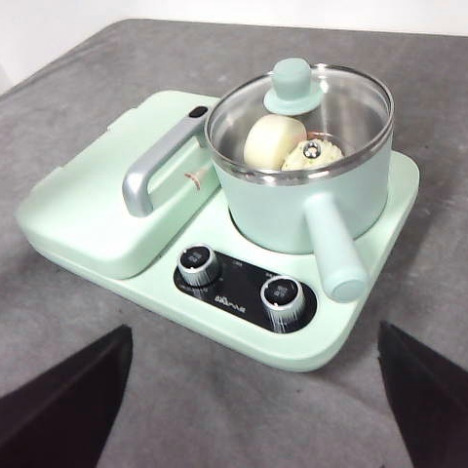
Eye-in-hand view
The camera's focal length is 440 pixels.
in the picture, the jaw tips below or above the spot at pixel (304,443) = above
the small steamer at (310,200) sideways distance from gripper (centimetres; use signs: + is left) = -4
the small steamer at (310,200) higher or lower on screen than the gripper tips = higher
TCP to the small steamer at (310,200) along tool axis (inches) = 8
